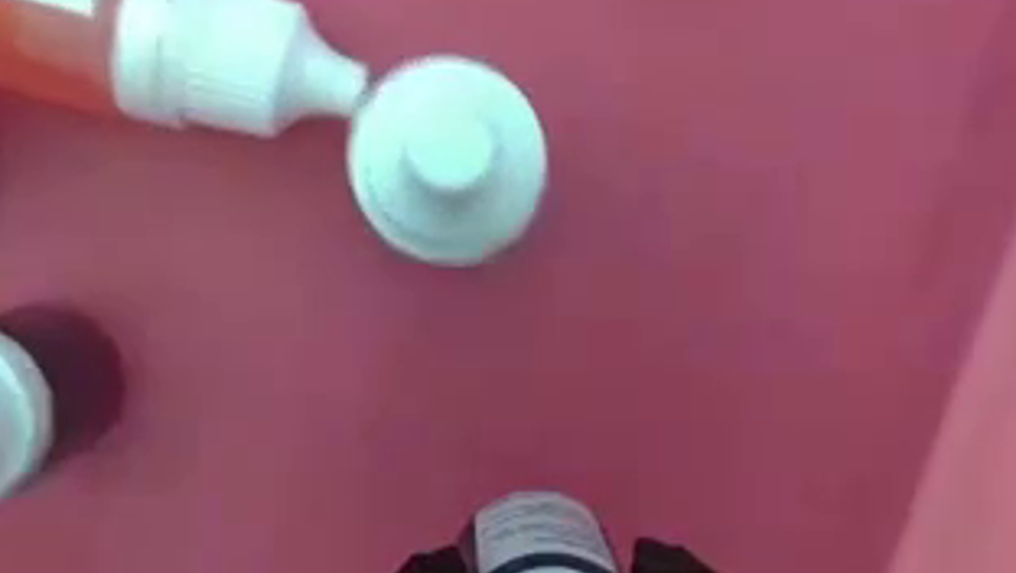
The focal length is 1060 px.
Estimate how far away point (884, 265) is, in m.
0.130
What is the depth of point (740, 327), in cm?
13.0
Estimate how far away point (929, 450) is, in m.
0.133
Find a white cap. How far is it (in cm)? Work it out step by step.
Position in the image: (447, 138)
Edges: (447, 56), (447, 265)
Size in pixels = 265 - 56 = 209 px
Physical size ≈ 2.1 cm
Distance = focal length * physical size / size in pixels = 1060 * 2.1 / 209 = 10.7 cm
